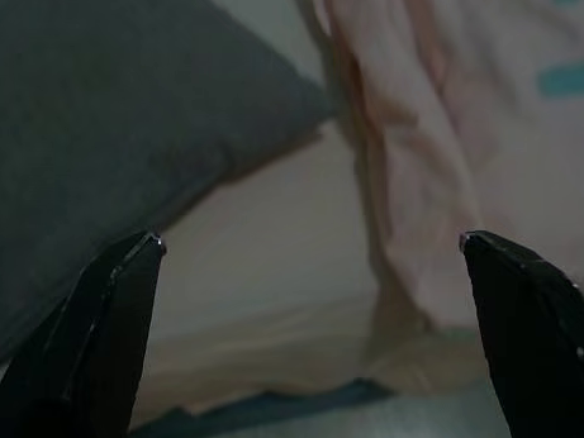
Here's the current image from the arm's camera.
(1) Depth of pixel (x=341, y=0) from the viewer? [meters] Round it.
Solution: Around 0.42 m.
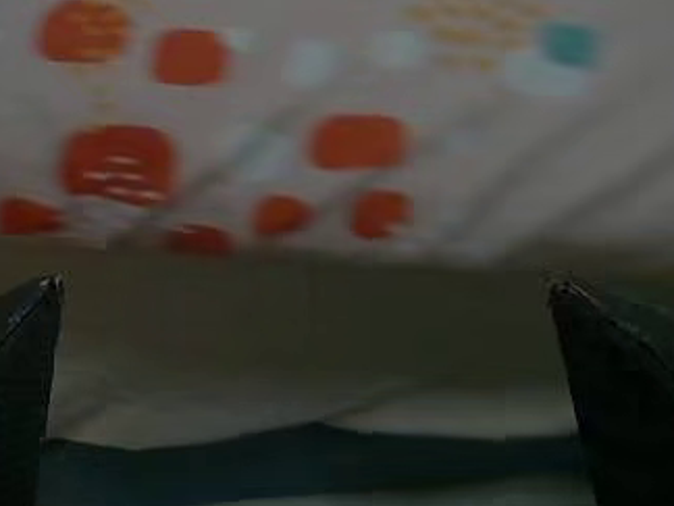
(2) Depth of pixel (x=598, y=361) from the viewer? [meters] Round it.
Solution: Around 0.11 m.
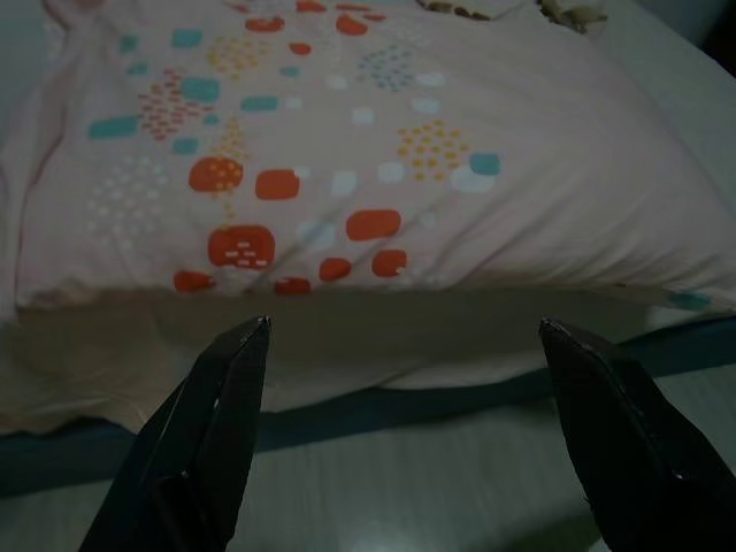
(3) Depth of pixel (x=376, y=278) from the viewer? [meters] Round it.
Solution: Around 0.36 m.
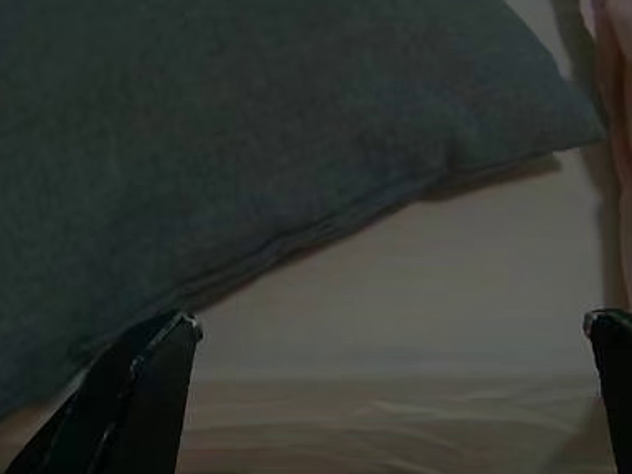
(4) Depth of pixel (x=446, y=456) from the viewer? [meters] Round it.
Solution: Around 0.41 m.
